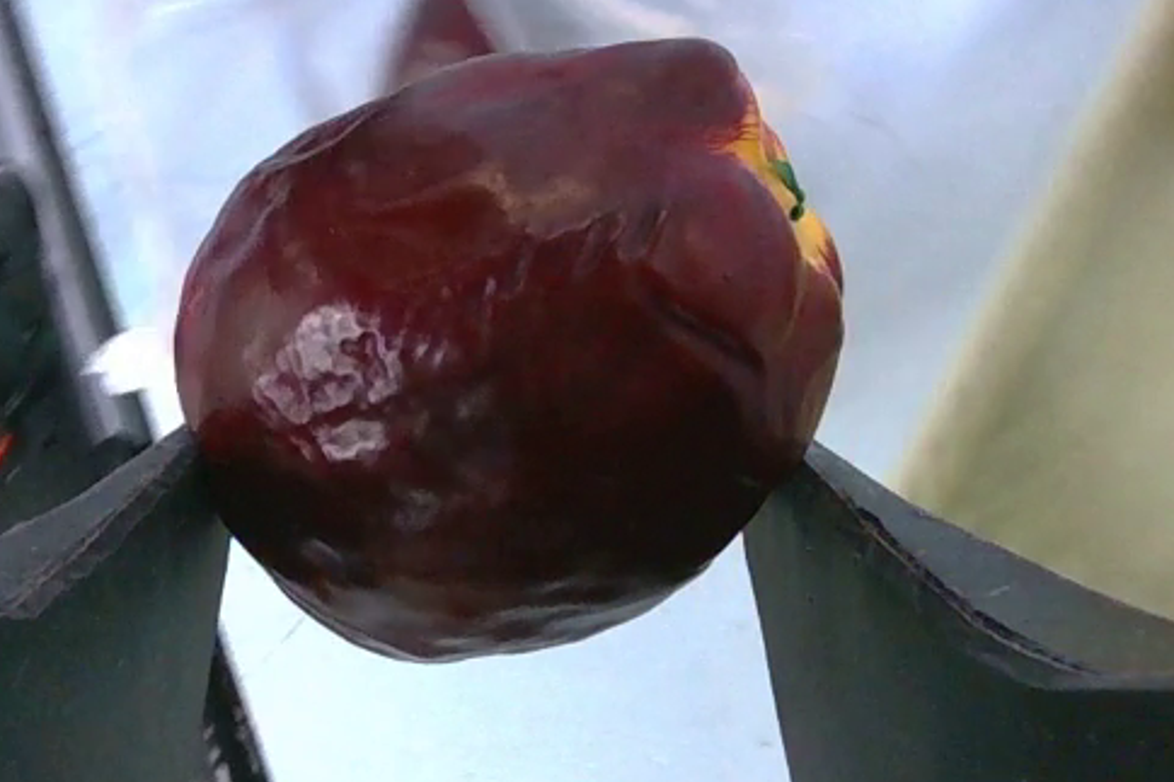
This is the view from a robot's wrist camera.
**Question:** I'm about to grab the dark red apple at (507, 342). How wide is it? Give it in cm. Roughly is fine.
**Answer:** Approximately 8 centimetres.

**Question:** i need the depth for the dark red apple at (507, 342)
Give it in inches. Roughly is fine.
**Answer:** Somewhere near 4 inches.

